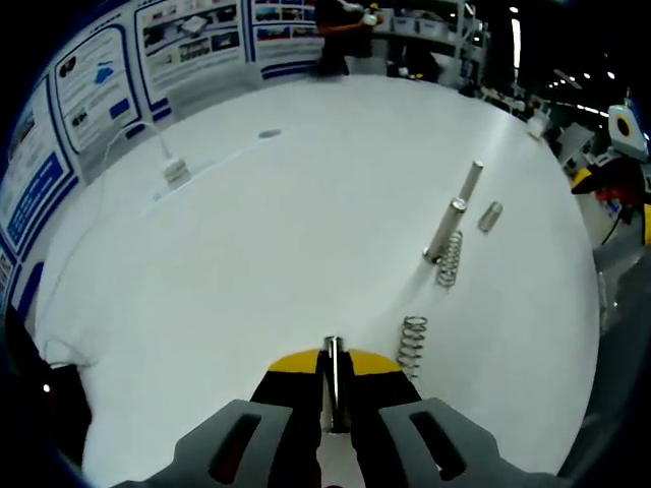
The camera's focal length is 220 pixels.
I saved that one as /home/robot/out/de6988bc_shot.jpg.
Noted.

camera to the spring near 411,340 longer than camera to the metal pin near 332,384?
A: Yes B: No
A
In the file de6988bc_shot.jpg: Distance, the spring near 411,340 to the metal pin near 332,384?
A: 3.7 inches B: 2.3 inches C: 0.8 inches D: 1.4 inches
B
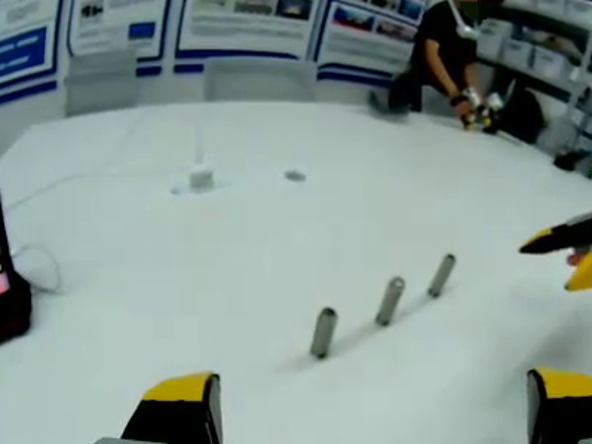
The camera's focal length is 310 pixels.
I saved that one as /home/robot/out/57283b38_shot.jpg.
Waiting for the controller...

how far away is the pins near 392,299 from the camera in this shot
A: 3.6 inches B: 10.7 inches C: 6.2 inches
B
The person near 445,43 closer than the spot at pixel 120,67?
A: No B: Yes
B
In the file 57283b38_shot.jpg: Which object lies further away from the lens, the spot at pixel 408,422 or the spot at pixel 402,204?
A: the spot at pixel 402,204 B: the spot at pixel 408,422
A
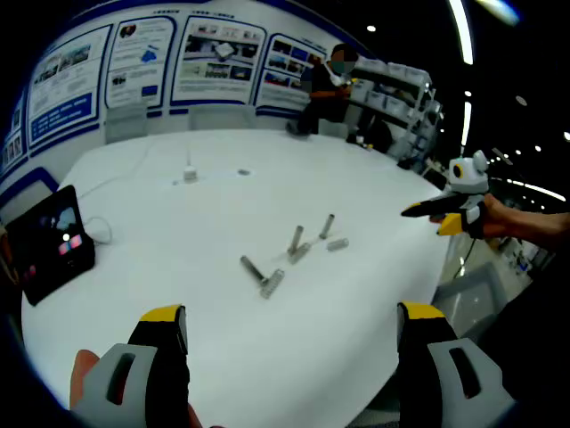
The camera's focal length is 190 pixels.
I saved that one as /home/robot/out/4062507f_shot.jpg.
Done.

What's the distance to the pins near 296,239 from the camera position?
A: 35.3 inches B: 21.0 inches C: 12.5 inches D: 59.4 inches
C
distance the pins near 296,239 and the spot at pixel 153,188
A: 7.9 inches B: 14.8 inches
B
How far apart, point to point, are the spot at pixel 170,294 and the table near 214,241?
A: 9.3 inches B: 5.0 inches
B
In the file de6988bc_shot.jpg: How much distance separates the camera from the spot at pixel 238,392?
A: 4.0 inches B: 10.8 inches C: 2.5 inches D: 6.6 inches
A
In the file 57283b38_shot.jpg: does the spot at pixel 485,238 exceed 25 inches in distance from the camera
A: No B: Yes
A
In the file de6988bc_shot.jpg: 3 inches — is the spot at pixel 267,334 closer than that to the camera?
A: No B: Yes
A
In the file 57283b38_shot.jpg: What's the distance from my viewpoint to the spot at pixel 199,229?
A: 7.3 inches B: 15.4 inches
B
